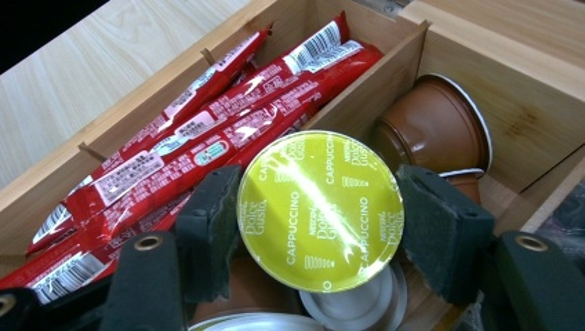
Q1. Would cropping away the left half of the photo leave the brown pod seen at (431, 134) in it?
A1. yes

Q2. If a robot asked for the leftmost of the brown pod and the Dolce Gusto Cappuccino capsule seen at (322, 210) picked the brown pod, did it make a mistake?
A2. yes

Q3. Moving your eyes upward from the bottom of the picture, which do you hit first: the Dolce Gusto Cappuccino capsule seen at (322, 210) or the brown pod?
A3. the Dolce Gusto Cappuccino capsule

